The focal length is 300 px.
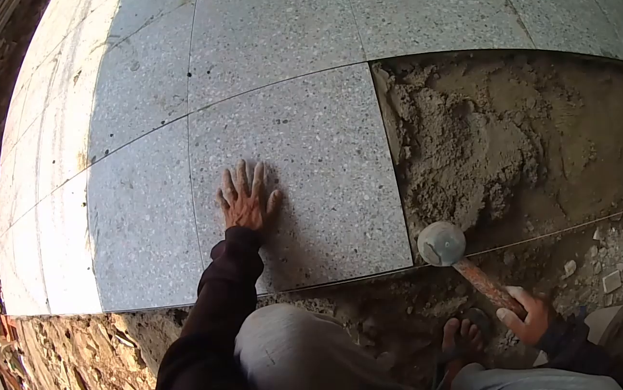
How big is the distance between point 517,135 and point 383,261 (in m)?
0.369

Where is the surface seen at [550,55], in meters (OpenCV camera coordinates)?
(0.562, -0.373, 0.493)

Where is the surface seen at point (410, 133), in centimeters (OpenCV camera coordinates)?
(18.3, -11.8, 53.0)

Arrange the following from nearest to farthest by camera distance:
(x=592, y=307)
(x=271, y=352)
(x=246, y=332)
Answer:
(x=271, y=352)
(x=246, y=332)
(x=592, y=307)

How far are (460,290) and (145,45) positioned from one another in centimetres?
102.4

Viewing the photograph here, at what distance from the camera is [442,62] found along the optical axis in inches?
21.45

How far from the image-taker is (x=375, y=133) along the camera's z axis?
51.9 cm

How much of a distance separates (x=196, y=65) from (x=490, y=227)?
738mm

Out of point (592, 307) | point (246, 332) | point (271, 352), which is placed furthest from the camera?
point (592, 307)

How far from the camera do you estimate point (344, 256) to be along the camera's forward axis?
1.654 ft

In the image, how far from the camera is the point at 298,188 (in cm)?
53.5

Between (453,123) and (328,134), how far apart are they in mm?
242

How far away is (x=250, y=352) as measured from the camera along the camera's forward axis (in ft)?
0.960

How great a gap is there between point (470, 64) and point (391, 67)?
0.592ft

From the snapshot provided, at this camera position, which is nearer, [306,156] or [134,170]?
[306,156]

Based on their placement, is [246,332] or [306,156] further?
[306,156]

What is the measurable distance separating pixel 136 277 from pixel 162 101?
1.363 ft

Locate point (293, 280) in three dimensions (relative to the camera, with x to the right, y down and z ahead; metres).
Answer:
(-0.034, 0.150, 0.514)

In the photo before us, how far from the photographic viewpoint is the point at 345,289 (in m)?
0.534

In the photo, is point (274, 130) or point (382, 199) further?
point (274, 130)

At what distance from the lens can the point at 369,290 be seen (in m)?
0.530

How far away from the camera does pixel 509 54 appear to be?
510 mm

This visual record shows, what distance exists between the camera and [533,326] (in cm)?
29.8
